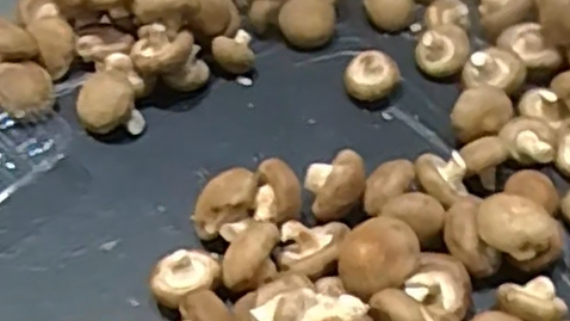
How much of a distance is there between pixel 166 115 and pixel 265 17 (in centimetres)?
12.1

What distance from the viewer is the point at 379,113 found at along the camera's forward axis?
61.7 centimetres

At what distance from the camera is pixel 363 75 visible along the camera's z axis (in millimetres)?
620

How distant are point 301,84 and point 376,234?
0.208 meters

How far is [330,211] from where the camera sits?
1.714 ft

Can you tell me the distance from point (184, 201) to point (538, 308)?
244mm

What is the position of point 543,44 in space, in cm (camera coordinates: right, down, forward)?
(20.6, -9.3, 63.1)

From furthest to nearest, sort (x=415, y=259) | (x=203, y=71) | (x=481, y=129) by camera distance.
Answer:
1. (x=203, y=71)
2. (x=481, y=129)
3. (x=415, y=259)

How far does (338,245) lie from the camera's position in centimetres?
48.7

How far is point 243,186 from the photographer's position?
0.512m

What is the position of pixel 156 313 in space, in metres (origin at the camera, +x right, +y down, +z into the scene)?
(-0.078, 0.093, 0.503)

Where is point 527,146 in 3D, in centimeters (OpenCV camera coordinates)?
(17.2, -1.0, 56.0)

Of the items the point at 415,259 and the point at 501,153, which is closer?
the point at 415,259

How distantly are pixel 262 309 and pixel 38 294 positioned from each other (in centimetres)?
16.3

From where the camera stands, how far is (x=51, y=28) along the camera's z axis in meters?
0.633

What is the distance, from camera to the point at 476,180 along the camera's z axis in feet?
1.806

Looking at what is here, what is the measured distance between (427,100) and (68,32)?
280mm

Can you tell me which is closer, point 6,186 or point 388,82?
point 6,186

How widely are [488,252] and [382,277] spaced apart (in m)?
0.081

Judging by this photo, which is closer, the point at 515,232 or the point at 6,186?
the point at 515,232

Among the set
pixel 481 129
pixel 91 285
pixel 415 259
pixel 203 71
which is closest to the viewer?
pixel 415 259

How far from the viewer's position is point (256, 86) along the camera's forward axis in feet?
2.110

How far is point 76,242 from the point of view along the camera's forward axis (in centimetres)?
54.1
